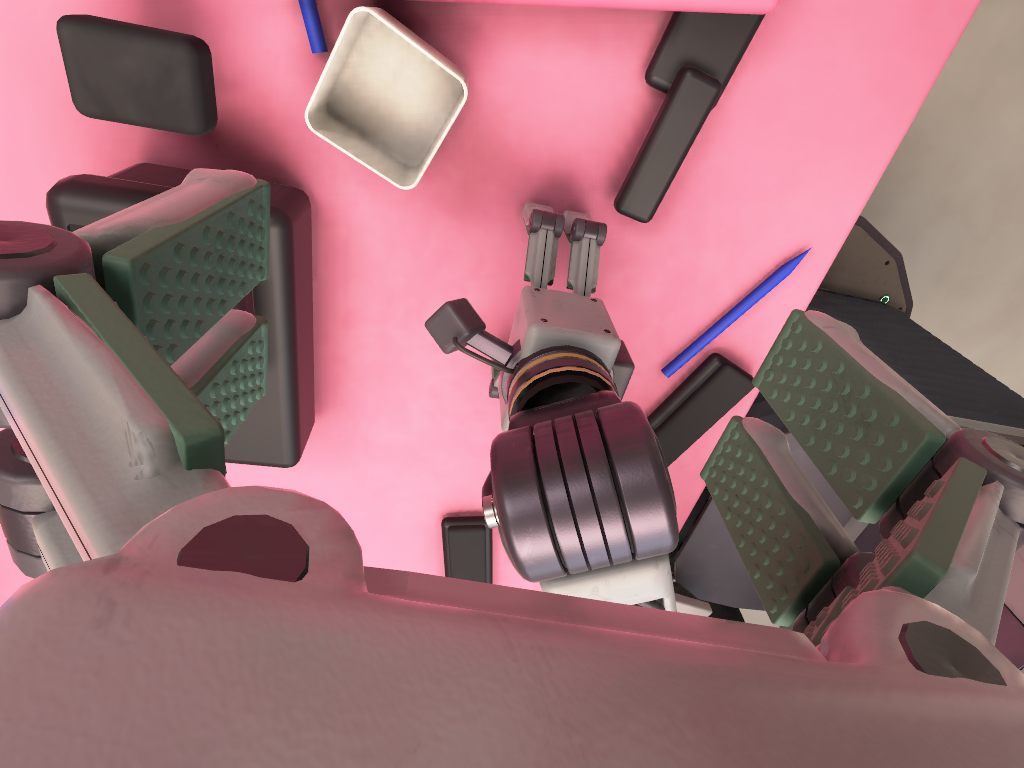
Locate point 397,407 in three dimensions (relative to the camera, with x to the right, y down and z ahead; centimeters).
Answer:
(-10.6, 2.2, 51.4)

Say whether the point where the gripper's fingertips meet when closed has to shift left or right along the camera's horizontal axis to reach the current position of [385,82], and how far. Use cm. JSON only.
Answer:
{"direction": "left", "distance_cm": 8.5}

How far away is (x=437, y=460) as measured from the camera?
1.812 ft

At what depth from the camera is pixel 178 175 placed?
36.6 cm

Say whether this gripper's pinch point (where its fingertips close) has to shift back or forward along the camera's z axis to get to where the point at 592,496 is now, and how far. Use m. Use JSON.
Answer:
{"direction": "forward", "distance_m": 0.100}

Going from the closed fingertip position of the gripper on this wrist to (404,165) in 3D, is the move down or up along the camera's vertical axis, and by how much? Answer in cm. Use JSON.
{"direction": "up", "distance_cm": 14.6}

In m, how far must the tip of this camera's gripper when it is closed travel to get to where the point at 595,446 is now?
0.117

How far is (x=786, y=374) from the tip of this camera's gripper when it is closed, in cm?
5.9

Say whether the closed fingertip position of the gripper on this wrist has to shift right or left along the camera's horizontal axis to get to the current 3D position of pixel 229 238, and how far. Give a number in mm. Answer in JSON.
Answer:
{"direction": "left", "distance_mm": 50}

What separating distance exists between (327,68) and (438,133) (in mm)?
86

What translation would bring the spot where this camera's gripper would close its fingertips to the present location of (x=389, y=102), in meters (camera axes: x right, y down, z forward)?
(-0.084, -0.181, 0.244)

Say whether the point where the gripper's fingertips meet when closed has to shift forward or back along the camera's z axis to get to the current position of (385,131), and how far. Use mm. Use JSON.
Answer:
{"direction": "forward", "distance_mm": 253}

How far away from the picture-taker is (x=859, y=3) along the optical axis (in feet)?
1.174

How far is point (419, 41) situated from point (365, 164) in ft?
0.255

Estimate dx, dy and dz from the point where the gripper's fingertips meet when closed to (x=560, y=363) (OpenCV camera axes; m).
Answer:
(0.025, -0.003, 0.171)

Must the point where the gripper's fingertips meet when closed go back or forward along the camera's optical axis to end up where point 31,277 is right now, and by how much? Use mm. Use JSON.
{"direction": "back", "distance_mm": 68}

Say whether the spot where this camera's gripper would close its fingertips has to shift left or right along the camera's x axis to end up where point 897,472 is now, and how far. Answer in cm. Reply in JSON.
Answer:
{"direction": "right", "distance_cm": 6.1}

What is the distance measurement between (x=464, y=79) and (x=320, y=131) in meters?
0.092

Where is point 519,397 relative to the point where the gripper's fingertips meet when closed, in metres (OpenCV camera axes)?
(0.002, 0.015, 0.180)

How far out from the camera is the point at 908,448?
8.9cm
